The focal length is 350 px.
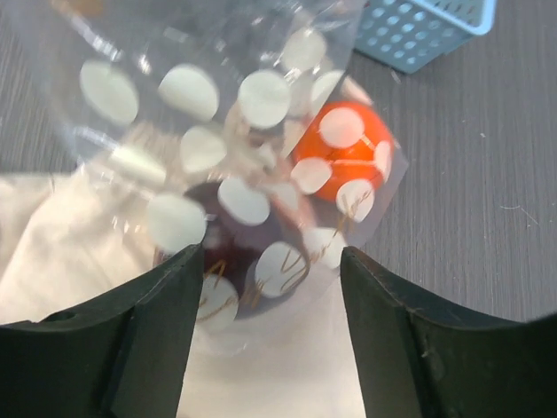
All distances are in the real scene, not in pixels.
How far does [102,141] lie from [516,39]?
1.598 ft

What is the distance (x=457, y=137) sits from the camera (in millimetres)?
368

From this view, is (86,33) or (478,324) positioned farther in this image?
(86,33)

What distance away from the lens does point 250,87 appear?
18.2 centimetres

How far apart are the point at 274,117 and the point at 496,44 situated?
0.368m

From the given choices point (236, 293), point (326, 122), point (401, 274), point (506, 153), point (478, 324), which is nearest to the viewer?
point (478, 324)

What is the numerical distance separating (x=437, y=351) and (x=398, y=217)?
281 mm

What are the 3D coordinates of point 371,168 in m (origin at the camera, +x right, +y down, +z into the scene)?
(0.062, -0.027, 0.233)

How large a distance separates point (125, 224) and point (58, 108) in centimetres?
8.6

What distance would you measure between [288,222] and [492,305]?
0.275m

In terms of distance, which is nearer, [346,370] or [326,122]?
[326,122]

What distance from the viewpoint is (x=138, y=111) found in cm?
16.4

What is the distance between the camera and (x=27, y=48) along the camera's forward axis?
250 millimetres

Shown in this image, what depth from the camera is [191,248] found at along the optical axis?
141 mm

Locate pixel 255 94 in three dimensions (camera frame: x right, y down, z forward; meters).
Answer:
(-0.012, -0.061, 0.184)

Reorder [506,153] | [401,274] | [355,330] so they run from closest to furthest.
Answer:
[355,330]
[401,274]
[506,153]

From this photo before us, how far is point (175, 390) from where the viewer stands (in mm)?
110

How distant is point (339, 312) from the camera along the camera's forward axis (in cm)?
27.3

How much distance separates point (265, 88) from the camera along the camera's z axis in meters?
0.186

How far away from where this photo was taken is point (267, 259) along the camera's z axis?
0.174m

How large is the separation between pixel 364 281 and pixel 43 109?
25.7 cm

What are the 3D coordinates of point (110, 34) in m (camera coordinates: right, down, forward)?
(-0.071, -0.073, 0.145)

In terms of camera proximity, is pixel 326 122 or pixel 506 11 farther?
pixel 506 11
